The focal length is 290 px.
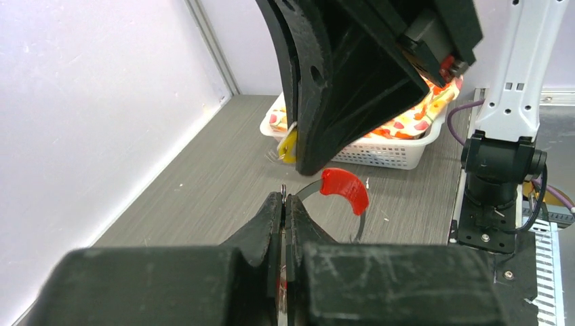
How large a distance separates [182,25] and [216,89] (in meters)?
0.214

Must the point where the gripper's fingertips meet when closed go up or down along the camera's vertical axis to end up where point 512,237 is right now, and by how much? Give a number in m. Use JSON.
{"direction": "down", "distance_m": 0.085}

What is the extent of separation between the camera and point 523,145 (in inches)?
13.84

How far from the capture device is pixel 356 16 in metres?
0.090

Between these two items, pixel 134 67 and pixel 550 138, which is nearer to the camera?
pixel 550 138

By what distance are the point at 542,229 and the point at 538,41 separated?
271 millimetres

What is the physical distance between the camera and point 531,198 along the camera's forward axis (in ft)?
1.497

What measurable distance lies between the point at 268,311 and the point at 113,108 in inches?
31.06

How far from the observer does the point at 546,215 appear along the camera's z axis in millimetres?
427

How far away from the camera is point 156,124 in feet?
2.656

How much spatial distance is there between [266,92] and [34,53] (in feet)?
1.901

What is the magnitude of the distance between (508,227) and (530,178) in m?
0.086

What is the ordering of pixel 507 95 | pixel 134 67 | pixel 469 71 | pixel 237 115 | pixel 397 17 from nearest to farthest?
pixel 397 17, pixel 507 95, pixel 469 71, pixel 134 67, pixel 237 115

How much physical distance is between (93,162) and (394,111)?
743 millimetres

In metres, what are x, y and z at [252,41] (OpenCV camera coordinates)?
(-0.101, -0.359, 0.849)

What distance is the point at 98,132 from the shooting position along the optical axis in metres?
0.687

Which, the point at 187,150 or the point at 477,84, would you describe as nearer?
the point at 477,84

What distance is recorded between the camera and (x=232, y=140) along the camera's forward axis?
2.666 feet

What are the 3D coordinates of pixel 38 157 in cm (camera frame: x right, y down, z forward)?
(-51.4, -1.4, 59.8)

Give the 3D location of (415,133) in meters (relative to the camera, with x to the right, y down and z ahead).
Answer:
(0.220, -0.054, 0.499)

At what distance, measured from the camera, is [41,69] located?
0.582 meters

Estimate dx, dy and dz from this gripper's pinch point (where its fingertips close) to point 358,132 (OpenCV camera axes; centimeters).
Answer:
(4.2, -3.6, 1.3)

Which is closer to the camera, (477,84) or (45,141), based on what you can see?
(45,141)

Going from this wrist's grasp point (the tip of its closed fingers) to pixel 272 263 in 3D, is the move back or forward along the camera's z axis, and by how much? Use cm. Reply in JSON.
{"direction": "back", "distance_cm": 8.1}

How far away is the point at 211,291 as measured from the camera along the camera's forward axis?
0.104 ft

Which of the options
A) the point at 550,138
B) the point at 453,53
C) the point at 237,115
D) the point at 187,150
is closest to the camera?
the point at 453,53

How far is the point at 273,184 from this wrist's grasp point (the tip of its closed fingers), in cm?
49.7
